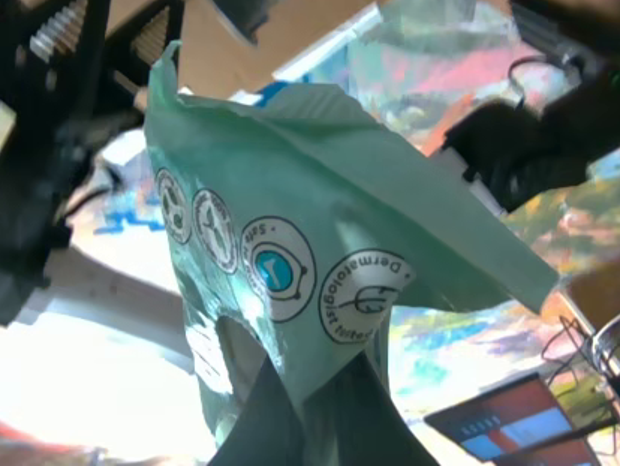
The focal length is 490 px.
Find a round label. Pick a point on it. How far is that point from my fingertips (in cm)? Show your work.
Where the fingertips would meet: pixel (303, 372), depth ≈ 9.5 cm
Round label: pixel (366, 279), depth ≈ 7.7 cm
Forward = object depth − fingertip depth = 7.7 − 9.5 = -1.8 cm
Right of the fingertips ≈ 1.0 cm
Down from the fingertips ≈ -2.1 cm
Distance = √(forward² + right² + down²) = √((-1.8)² + 1.0² + (-2.1)²) = 2.9 cm
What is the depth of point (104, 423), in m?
1.52
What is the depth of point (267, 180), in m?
0.08
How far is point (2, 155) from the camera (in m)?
0.32
